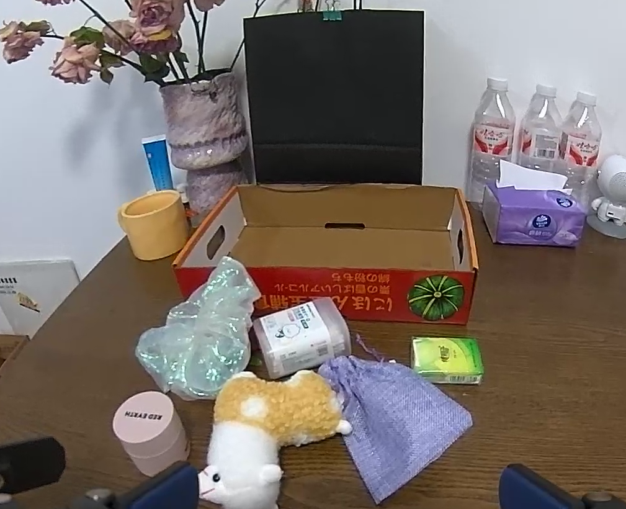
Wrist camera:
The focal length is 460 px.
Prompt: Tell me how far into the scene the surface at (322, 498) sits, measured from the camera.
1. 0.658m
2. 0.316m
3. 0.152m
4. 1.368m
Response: 2

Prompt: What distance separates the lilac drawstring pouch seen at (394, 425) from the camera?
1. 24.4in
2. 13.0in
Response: 2

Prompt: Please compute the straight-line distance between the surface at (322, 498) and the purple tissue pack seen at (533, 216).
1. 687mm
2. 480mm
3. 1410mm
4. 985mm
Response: 2

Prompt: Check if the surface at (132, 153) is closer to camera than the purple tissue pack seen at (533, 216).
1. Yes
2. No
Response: 2

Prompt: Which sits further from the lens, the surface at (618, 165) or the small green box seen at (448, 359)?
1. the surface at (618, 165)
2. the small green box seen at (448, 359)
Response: 1

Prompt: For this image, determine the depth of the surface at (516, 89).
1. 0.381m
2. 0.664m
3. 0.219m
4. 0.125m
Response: 2

